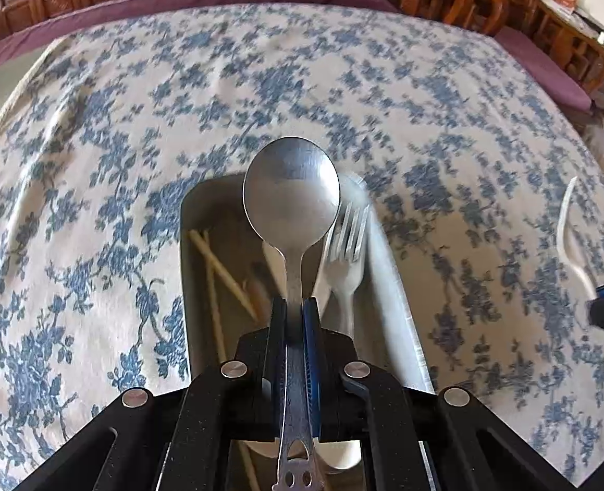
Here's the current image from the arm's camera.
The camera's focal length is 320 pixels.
The estimated depth of pixel <175, 295> from the camera is 21.8 cm.
Out of pixel <406, 319> and pixel <491, 172>, the one further from the camera is pixel <491, 172>.
The depth of pixel <215, 423> is 6.4 cm.
The z-distance from the camera to pixel <81, 261> is 21.7 cm.
